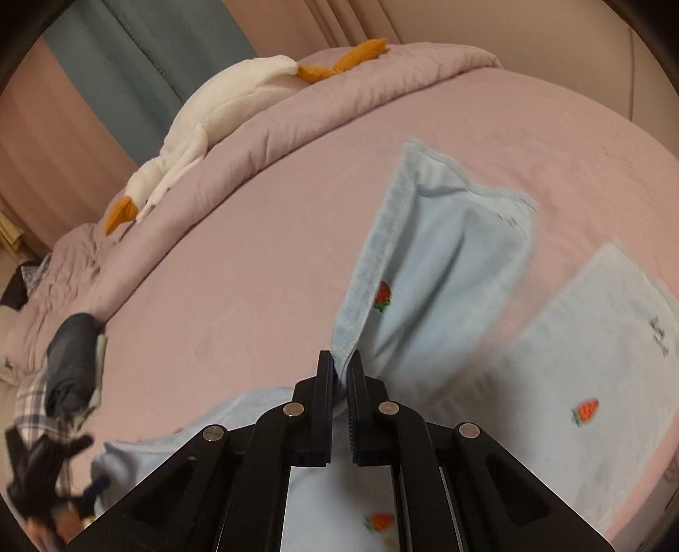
Question: Please tell me whether the spot at pixel (506,443) or the spot at pixel (310,191) is farther from the camera.
Answer: The spot at pixel (310,191)

Question: Quick one: depth of the spot at pixel (481,242)?
Answer: 182 mm

Question: what depth is the spot at pixel (257,106) at
Answer: 515 mm

